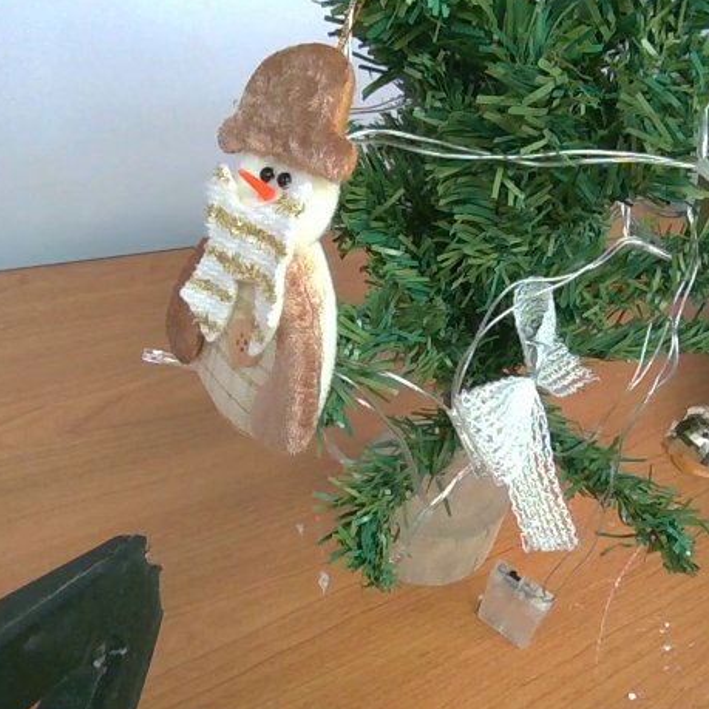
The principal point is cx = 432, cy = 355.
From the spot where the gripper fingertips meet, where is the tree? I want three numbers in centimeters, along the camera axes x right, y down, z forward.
2.0, -10.7, 5.6

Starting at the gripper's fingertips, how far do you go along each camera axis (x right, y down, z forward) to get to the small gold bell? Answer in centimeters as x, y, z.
13.5, 1.0, 20.7

